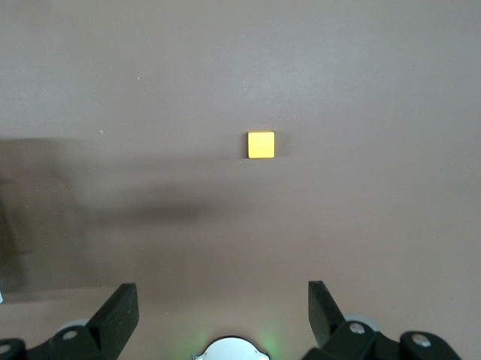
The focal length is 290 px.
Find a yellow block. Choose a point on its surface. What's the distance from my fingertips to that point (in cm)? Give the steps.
Where the fingertips would meet: at (223, 286), depth: about 16.4 cm
Yellow block: at (259, 140), depth: about 59.5 cm
Ahead = object depth - fingertip depth = 59.5 - 16.4 = 43.1 cm
Right of the fingertips: about 4.6 cm
Down from the fingertips: about -14.3 cm
Total distance = sqrt(ahead^2 + right^2 + down^2) = sqrt(43.1^2 + 4.6^2 + (-14.3)^2) = 45.6 cm
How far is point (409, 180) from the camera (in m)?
0.64
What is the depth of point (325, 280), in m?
0.70
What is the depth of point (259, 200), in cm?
65.0
